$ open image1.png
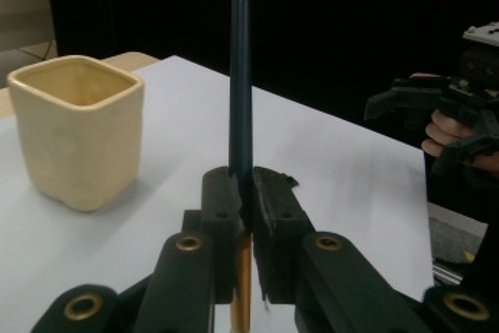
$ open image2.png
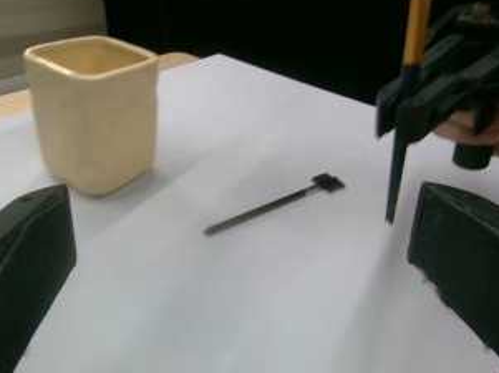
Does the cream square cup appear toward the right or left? left
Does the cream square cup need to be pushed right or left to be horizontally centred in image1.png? right
